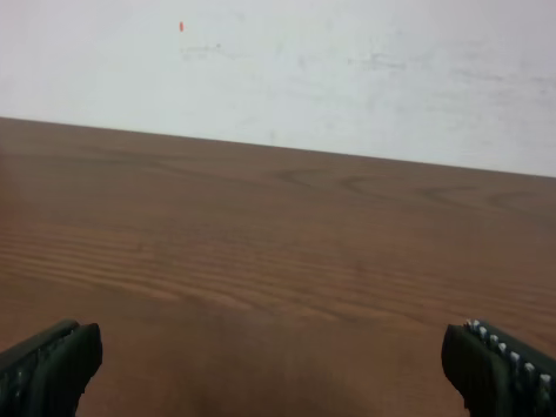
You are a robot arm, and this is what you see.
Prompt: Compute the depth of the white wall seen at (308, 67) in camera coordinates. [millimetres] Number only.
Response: 555

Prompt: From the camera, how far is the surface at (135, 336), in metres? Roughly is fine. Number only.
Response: 0.29

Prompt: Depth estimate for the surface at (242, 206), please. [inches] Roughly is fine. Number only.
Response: 18

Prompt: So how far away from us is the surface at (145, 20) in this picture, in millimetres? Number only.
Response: 542

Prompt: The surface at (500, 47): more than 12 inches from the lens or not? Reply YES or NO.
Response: YES

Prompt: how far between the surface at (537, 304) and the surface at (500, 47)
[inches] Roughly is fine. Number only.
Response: 14

